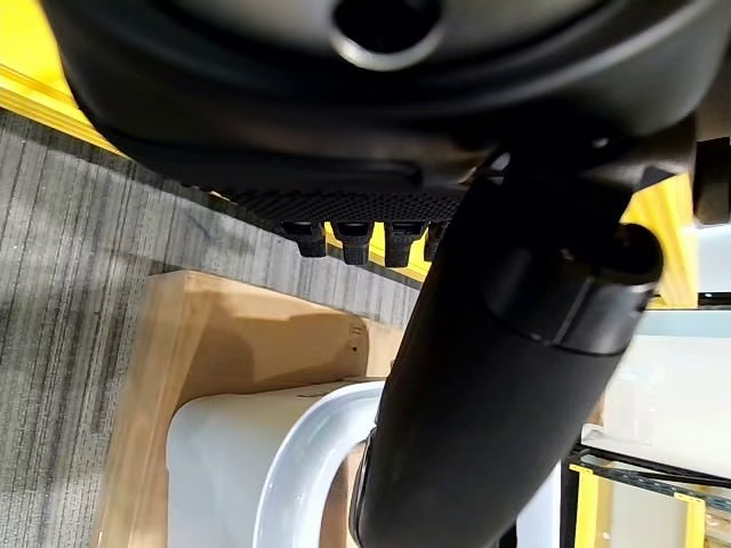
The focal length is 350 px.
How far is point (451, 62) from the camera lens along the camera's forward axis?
4.1 centimetres

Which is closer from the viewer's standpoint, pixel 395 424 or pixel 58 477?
pixel 395 424

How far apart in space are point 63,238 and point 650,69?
0.615 meters

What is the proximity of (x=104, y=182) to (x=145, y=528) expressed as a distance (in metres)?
0.446

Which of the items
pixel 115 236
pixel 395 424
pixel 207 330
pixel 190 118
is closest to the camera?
pixel 190 118

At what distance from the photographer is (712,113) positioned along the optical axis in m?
0.054

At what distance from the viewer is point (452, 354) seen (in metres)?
0.062

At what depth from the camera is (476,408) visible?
64 mm

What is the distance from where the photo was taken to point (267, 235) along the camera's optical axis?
2.156ft

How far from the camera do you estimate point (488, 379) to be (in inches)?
2.39

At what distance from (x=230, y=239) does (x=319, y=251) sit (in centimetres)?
48.2

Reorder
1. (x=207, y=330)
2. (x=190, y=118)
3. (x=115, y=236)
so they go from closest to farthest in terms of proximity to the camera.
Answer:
(x=190, y=118) → (x=207, y=330) → (x=115, y=236)

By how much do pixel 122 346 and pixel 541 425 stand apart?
592mm

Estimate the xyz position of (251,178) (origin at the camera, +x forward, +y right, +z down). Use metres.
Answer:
(0.061, -0.023, -0.020)

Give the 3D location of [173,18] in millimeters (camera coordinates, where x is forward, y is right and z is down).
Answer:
(37, -23, -30)

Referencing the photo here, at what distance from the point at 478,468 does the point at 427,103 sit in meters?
0.066

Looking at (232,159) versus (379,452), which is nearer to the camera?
(232,159)

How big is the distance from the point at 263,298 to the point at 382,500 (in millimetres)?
414

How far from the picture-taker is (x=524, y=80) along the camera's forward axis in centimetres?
4.2

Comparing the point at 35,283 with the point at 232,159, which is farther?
the point at 35,283

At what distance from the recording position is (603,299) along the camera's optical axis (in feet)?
0.167

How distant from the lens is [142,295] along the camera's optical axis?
51.3 centimetres

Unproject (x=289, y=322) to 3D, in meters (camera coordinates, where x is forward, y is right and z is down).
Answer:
(0.485, -0.127, 0.045)
